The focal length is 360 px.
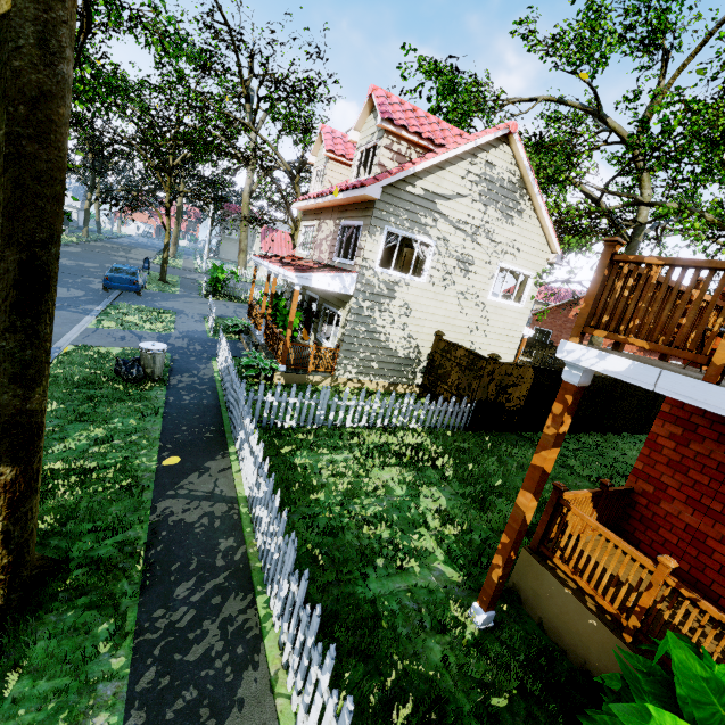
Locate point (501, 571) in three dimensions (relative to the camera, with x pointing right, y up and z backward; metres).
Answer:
(1.71, -2.58, -4.50)

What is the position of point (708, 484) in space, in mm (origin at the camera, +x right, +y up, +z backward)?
(4801, -1686, -5067)

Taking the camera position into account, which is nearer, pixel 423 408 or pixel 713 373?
pixel 713 373

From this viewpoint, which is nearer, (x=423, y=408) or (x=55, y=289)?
(x=55, y=289)

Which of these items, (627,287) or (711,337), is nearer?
(711,337)

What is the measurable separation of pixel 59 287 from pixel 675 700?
23417mm

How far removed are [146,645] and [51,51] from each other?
530cm

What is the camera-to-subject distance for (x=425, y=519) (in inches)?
250

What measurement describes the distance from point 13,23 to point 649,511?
8.94 metres

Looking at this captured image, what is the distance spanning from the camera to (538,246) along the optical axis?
46.5 feet

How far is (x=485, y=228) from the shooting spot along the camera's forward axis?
12887 millimetres

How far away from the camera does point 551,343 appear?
23.5 m

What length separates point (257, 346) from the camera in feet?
44.6

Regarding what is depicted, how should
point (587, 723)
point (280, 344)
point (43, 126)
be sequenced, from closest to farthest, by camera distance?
point (587, 723), point (43, 126), point (280, 344)

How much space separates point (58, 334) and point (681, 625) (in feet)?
52.9

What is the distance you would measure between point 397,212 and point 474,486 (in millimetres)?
8241

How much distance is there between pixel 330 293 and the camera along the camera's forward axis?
1341 centimetres

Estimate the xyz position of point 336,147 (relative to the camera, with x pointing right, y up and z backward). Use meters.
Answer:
(-1.10, 9.01, -15.20)

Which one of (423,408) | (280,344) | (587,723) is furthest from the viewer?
(280,344)

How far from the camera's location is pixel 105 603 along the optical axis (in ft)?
13.1

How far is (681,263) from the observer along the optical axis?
3161 mm

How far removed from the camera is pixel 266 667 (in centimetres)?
376

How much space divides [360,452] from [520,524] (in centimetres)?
450
